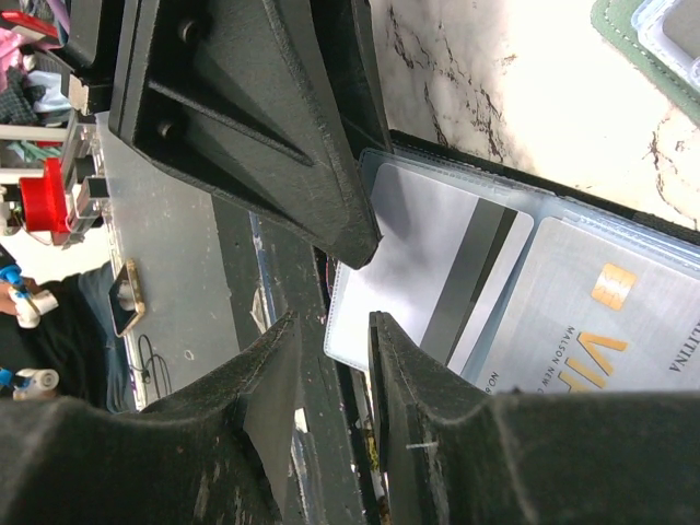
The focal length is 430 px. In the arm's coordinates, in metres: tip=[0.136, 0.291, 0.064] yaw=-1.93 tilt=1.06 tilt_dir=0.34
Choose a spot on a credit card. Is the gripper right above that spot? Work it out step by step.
Credit card: at (602, 317)
Spot straight below the gripper: (386, 310)
Gap right in the picture ≈ 0.072 m
Gap up in the picture ≈ 0.008 m
Picture right, in the arm's axes = (cos(yaw), sin(yaw)) = (cos(-1.93), sin(-1.93)) = (-0.352, -0.936)
Picture up, in the arm's axes = (-sin(yaw), cos(yaw)) = (0.936, -0.352)
Move = gap right · picture right + gap up · picture up = 0.072 · (-0.352, -0.936) + 0.008 · (0.936, -0.352) = (-0.018, -0.070) m
New position = tip + move = (0.136, 0.291) + (-0.018, -0.070) = (0.118, 0.221) m
Distance to move = √((-0.018)² + (-0.070)²) = 0.072 m
Lined up (within 0.02 m)? 0.072 ≥ 0.02, so no
